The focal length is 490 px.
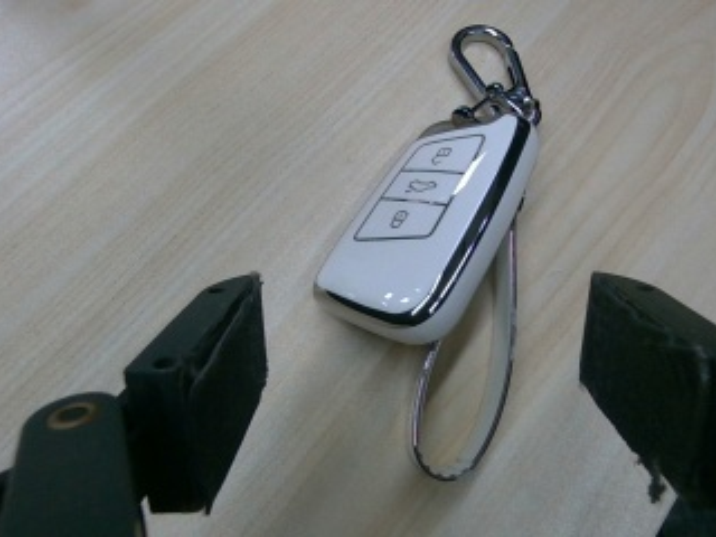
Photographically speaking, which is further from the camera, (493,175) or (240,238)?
(240,238)

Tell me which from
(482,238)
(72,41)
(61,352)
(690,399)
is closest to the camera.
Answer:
(690,399)

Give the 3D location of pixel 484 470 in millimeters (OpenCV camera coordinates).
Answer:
(33, 52, 123)

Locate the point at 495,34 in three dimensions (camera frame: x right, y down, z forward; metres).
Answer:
(0.048, -0.081, 0.164)

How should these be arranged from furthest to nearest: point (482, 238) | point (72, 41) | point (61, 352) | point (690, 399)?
point (72, 41) > point (61, 352) > point (482, 238) > point (690, 399)

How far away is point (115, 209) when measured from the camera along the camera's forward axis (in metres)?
0.148

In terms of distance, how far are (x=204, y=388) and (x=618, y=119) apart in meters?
0.152

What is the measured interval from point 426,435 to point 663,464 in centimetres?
6.4

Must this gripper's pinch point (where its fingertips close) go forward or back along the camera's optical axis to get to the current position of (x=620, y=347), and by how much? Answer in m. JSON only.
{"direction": "back", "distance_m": 0.031}

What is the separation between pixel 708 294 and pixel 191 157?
161mm

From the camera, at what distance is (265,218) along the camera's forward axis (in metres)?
0.146

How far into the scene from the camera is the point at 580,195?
14.7 cm

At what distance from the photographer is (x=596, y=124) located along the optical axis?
0.155m

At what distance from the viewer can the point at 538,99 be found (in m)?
0.151

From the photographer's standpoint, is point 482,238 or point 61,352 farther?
point 61,352

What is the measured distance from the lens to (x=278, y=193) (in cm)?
14.8

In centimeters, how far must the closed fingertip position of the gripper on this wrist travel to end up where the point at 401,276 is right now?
0.9

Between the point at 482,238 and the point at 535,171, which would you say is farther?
the point at 535,171

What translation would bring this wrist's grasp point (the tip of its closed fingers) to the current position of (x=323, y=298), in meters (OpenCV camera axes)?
(-0.025, 0.000, 0.015)

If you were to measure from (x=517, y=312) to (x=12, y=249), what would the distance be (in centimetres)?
14.5

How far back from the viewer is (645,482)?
0.396ft

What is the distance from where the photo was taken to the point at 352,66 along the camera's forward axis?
0.163m

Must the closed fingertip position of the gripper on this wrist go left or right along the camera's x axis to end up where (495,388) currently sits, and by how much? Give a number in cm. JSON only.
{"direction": "right", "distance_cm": 2.0}

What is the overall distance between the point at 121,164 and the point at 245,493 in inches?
4.04

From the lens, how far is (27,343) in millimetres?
135

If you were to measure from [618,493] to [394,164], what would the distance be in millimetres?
106

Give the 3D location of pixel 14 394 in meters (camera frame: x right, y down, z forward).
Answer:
(-0.089, 0.033, 0.131)
